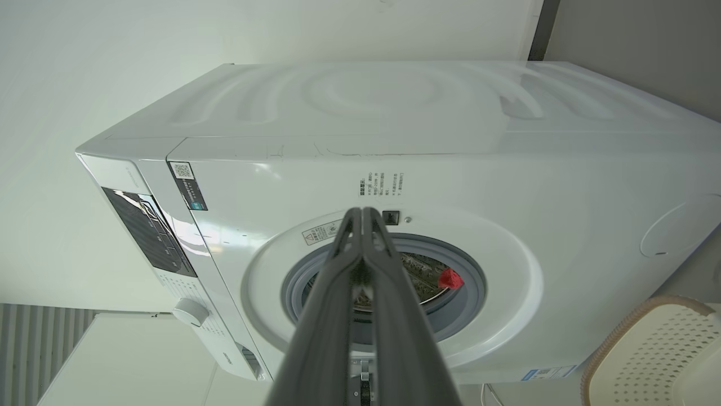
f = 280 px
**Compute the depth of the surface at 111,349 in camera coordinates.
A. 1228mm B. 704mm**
A. 1228mm

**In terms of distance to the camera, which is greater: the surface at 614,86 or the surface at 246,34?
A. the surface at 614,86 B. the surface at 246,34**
B. the surface at 246,34

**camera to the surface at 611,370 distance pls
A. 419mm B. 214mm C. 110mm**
A. 419mm

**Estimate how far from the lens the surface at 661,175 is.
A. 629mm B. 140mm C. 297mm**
C. 297mm

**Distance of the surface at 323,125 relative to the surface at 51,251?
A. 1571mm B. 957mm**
A. 1571mm

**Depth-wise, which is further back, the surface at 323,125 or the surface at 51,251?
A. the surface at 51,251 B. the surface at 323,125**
A. the surface at 51,251

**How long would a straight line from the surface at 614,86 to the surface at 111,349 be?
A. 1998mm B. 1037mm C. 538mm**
A. 1998mm

